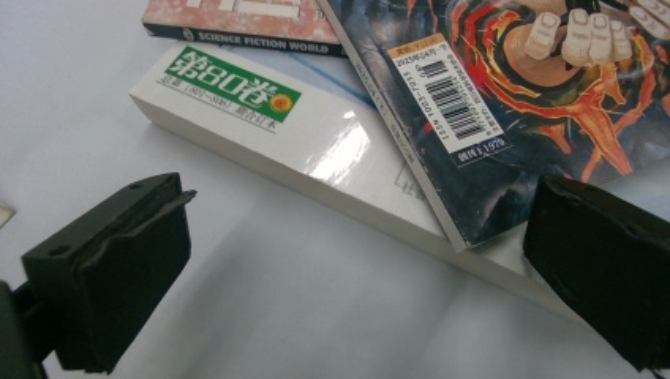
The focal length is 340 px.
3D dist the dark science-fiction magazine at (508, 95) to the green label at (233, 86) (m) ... 0.09
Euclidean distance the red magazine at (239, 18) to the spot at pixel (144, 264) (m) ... 0.09
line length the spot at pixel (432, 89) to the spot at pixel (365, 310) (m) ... 0.07
